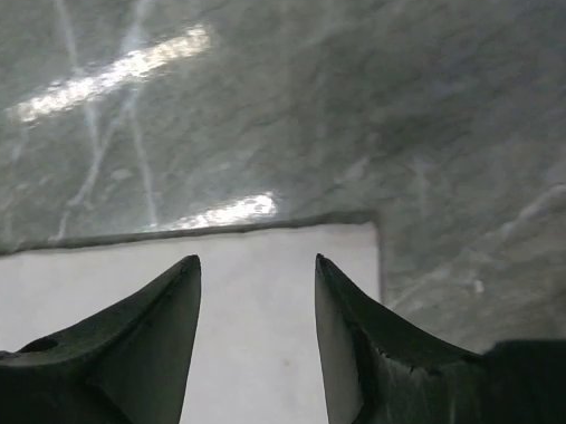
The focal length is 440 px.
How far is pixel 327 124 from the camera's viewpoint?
183 mm

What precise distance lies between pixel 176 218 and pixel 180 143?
3.7 cm

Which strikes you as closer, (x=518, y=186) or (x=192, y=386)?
(x=518, y=186)

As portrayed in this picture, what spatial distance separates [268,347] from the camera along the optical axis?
23.4 cm

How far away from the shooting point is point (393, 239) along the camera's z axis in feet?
0.666

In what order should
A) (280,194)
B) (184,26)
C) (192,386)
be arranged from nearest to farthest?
(184,26), (280,194), (192,386)

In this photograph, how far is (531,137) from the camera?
18.0cm

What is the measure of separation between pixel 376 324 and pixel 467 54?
12.6cm

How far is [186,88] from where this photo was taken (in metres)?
0.181

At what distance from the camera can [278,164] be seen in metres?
0.192

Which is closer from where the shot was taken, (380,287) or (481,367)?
(481,367)

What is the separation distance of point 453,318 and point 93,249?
183mm

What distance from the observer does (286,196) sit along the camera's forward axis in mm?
198

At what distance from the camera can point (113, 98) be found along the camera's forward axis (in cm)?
18.5

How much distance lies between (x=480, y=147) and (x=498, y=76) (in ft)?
0.094

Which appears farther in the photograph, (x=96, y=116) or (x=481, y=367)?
(x=96, y=116)

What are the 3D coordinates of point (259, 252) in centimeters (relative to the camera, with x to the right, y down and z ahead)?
(-1.1, 2.0, 21.1)

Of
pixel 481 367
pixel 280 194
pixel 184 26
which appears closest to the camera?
pixel 481 367

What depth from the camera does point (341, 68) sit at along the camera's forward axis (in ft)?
0.571

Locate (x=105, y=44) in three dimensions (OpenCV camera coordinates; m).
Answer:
(-0.072, -0.068, 0.176)

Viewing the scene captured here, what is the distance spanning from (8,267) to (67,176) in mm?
67

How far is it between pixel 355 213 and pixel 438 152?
0.044 meters

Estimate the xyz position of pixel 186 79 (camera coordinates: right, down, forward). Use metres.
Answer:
(-0.040, -0.055, 0.180)
